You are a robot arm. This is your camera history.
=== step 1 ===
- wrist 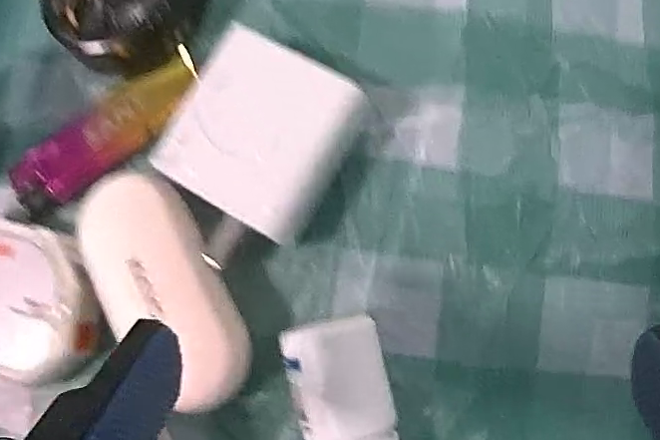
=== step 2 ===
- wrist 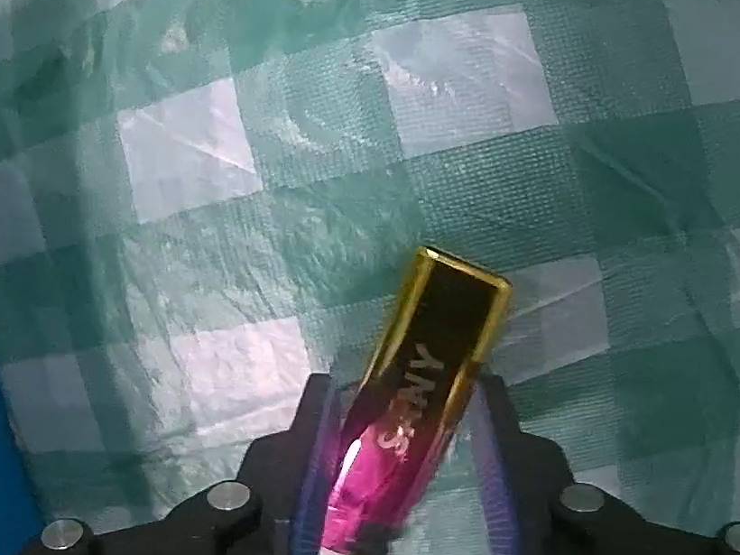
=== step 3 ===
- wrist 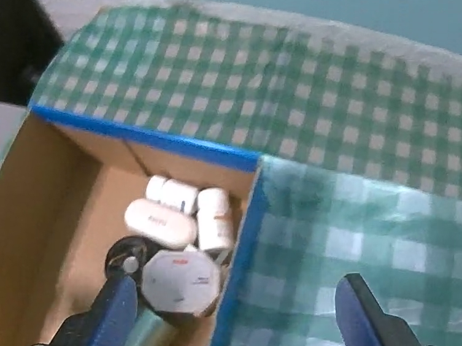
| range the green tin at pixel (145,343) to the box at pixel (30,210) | 17.6 cm. |
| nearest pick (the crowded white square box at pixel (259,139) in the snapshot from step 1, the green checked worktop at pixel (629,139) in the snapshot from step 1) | The crowded white square box. |
